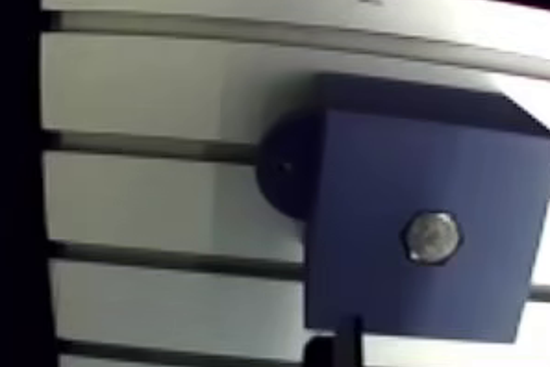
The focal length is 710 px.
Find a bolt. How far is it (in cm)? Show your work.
Position in the image: (432, 240)
Opposite edges: (404, 238), (460, 238)
Size in pixels = 460 - 404 = 56 px
Actual size: about 1.8 cm
Distance from the camera = focal length * actual size / size in pixels = 710 * 1.8 / 56 = 22.8 cm
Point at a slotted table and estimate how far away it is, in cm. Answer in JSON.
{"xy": [175, 95], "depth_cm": 27.2}
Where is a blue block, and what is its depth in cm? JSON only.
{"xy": [386, 264], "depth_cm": 22.9}
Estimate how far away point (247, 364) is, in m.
0.332
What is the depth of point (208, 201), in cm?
29.1
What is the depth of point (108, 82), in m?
0.267
